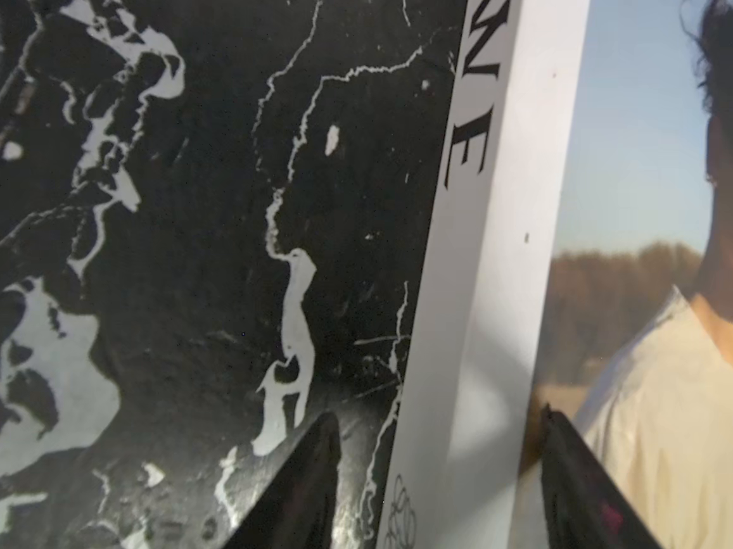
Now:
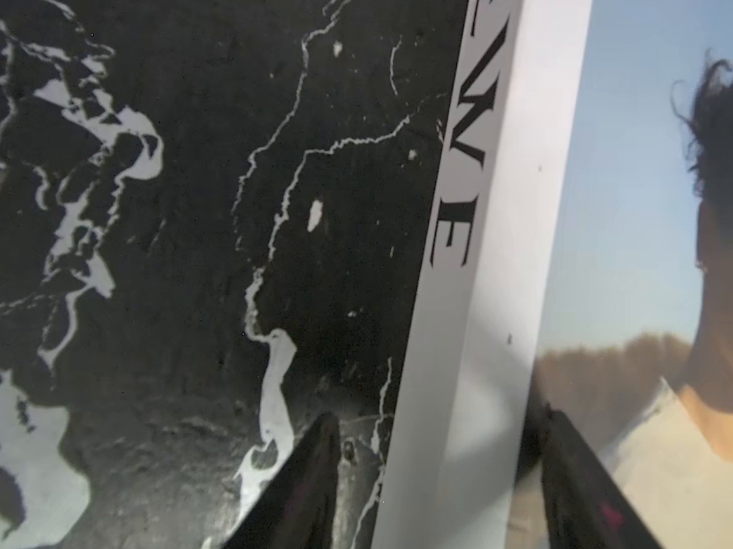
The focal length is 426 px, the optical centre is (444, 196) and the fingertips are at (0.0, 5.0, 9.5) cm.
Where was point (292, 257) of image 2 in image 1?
[310, 179]
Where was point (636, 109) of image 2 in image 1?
[646, 24]
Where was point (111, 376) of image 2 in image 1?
[139, 287]
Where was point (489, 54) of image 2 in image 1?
out of view
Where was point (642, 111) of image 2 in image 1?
[651, 26]
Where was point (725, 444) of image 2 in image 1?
out of view
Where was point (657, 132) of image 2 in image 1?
[667, 47]
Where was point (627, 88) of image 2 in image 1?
[633, 2]
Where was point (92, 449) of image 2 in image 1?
[121, 358]
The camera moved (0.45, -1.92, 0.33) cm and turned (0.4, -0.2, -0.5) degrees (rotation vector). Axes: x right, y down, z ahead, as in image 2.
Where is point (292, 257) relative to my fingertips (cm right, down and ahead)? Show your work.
In image 1: (310, 179)
Lens distortion: small
Corrected for the turn = (310, 179) rotated by (-0.4, 0.2, 0.5) degrees = (312, 181)
Parallax in y = 181 - 257 = -76 px
Pixels from centre = 181 - 196 = -15 px
Depth = (focal length * move down - pixels from centre * move ahead) / parallax = (426 * (-1.92) - (-15) * 0.33) / (-76) = (-817.92 - (-4.95)) / (-76) = -812.97 / (-76) = 10.7 cm
Right of the camera = (x - centre x) * depth / focal length = (292 - 444) * 10.7 / 426 = -3.8 cm
Down from the camera = (y - centre y) * depth / focal length = (257 - 196) * 10.7 / 426 = 1.5 cm
From the fingertips = (right, down, depth) - fingertips = (-3.8, 1.5, 10.7) - (0.0, 5.0, 9.5) = (-3.8, -3.5, 1.2) cm
Between the fingers? no
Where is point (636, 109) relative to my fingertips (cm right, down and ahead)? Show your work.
In image 1: (646, 24)
Lens distortion: small
Corrected for the turn = (646, 24) rotated by (-0.4, 0.2, 0.5) degrees = (649, 29)
Parallax in y = 29 - 109 = -80 px
Pixels from centre = 29 - 196 = -167 px
Depth = (focal length * move down - pixels from centre * move ahead) / parallax = (426 * (-1.92) - (-167) * 0.33) / (-80) = (-817.92 - (-55.11)) / (-80) = -762.81 / (-80) = 9.5 cm
Right of the camera = (x - centre x) * depth / focal length = (636 - 444) * 9.5 / 426 = 4.3 cm
Down from the camera = (y - centre y) * depth / focal length = (109 - 196) * 9.5 / 426 = -1.9 cm
From the fingertips = (right, down, depth) - fingertips = (4.3, -1.9, 9.5) - (0.0, 5.0, 9.5) = (4.3, -6.9, 0.0) cm
Between the fingers? no
